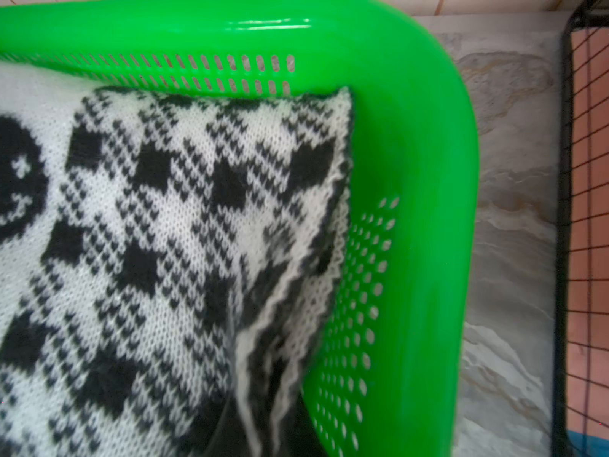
What is the Euclidean distance between the surface at 225,280 and the surface at 491,122? -> Roughly 19.6 centimeters in a straight line.
What is the Euclidean distance between the surface at 247,156 and the surface at 434,74? -> Roughly 7.5 centimeters in a straight line.
What is the Euclidean distance between the surface at 185,126 and the surface at 35,17? -> Roughly 9.5 centimeters in a straight line.
